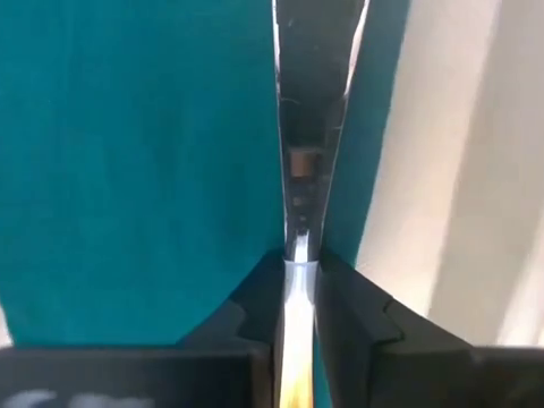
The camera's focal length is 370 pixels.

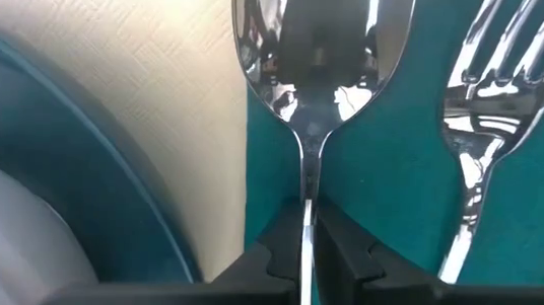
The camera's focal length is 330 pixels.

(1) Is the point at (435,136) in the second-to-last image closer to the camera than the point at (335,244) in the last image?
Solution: nope
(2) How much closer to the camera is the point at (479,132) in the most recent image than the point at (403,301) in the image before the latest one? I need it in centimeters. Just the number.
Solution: 2.5
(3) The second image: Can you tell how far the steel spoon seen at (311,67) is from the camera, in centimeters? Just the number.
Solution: 8.8
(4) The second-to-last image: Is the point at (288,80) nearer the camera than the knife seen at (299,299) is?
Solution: yep
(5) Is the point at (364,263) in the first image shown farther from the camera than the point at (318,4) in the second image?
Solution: yep
